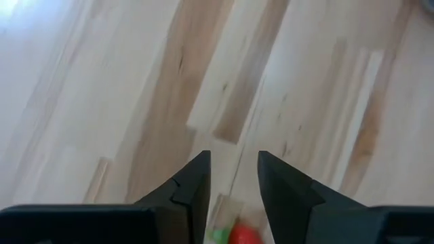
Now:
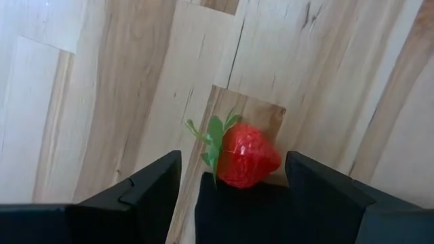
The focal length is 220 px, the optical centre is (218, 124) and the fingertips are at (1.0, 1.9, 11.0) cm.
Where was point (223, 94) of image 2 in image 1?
[226, 200]
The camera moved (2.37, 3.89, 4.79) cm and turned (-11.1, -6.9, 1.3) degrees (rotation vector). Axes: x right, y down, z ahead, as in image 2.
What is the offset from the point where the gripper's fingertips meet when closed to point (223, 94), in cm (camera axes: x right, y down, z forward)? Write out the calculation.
Match in image 1: (226, 200)
Lens distortion: small
Without the rotation = (226, 200) rotated by (11.1, 6.9, -1.3) degrees = (253, 155)
Shift in y = 155 - 94 = 61 px
Pixels from centre = 155 - 124 = 31 px
Depth = (focal length * move down - pixels from centre * move ahead) / shift = (220 * 3.89 - 31 * 4.79) / 61 = (855.8 - 148.49) / 61 = 707.31 / 61 = 11.6 cm
Right of the camera = (x - centre x) * depth / focal length = (223 - 218) * 11.6 / 220 = 0.3 cm
Down from the camera = (y - centre y) * depth / focal length = (94 - 124) * 11.6 / 220 = -1.6 cm
From the fingertips = (right, down, depth) - fingertips = (0.3, -1.6, 11.6) - (1.0, 1.9, 11.0) = (-0.7, -3.5, 0.6) cm
Between the fingers? no
